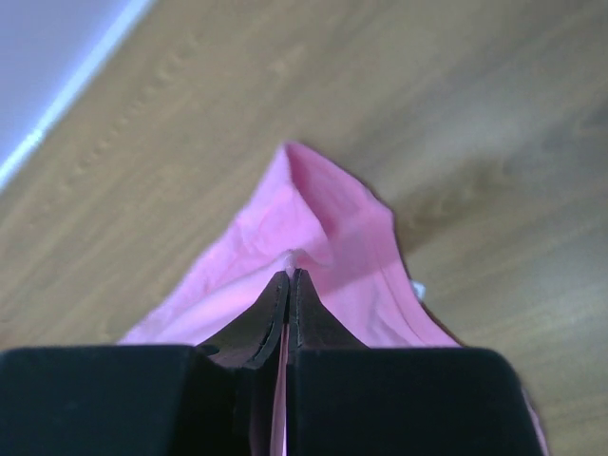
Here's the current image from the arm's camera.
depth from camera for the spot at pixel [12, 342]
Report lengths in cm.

51.5

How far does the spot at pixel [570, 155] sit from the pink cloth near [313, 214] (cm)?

17.8

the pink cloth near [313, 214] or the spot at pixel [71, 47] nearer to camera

pink cloth near [313, 214]

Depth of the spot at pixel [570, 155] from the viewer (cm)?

23.5

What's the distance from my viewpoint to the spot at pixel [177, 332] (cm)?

37.4

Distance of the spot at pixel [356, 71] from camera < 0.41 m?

yes

